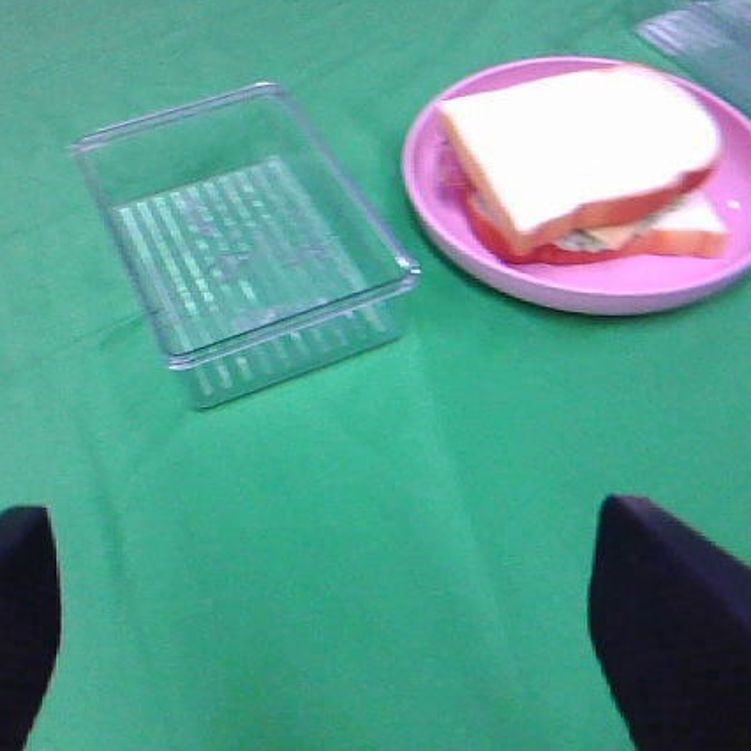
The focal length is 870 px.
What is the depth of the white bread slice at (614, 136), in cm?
48.6
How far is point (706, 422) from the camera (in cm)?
42.3
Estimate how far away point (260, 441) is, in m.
0.427
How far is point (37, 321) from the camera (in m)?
0.485
